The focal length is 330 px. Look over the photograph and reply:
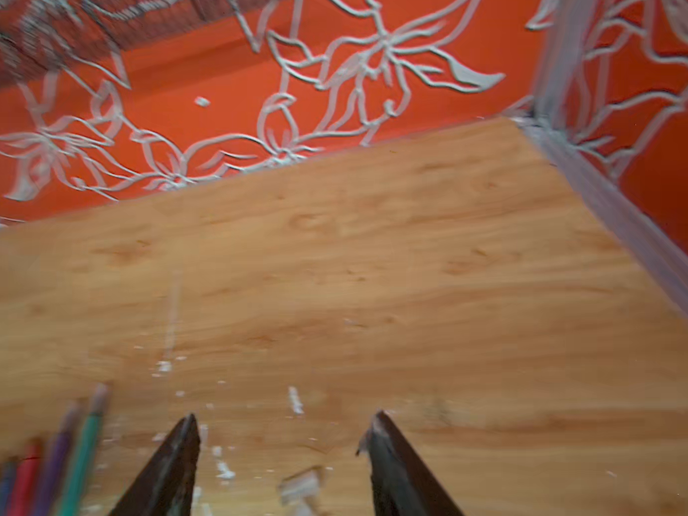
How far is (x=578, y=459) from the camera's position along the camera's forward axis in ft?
1.020

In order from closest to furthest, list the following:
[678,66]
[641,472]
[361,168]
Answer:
1. [641,472]
2. [678,66]
3. [361,168]

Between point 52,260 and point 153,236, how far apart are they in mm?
210

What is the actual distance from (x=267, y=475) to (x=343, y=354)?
13.2 cm

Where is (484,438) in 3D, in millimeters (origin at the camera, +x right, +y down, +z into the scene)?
(116, 144, 323)

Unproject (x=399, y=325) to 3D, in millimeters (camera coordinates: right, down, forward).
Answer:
(57, 69, 395)

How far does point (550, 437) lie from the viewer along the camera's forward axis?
321mm

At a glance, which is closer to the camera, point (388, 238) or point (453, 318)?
point (453, 318)

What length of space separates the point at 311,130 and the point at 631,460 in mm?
558

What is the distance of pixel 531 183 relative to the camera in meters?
0.509

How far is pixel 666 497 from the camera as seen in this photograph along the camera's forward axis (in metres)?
0.294

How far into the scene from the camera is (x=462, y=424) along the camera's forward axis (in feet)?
1.084

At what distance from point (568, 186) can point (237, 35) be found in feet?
1.690

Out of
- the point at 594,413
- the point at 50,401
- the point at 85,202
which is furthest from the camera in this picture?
the point at 85,202

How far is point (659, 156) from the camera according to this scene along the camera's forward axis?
47.4 cm

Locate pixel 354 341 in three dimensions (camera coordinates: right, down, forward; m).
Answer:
(0.007, 0.087, 0.387)

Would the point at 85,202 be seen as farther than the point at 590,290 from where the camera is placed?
Yes

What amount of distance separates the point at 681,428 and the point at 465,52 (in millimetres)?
503

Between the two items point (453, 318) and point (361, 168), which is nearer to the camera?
point (453, 318)

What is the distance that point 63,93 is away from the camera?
49.9 centimetres

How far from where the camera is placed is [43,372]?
0.396 m

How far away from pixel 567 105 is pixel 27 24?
0.863m

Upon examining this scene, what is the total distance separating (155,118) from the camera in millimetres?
557
